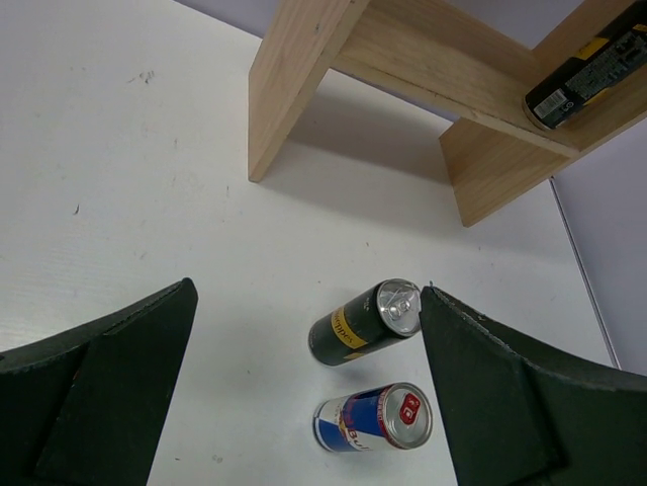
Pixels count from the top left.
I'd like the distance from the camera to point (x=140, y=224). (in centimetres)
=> The depth is 42.5 cm.
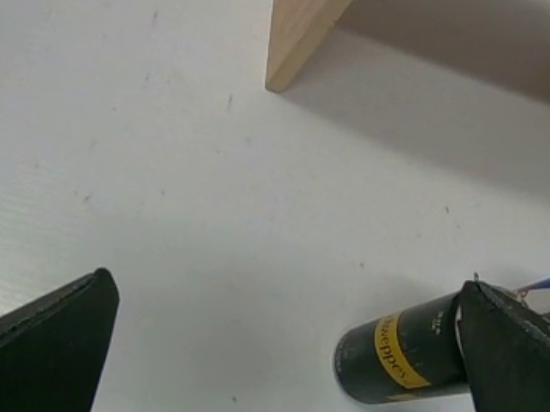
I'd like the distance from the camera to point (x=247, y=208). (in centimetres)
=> The depth is 44.9 cm.
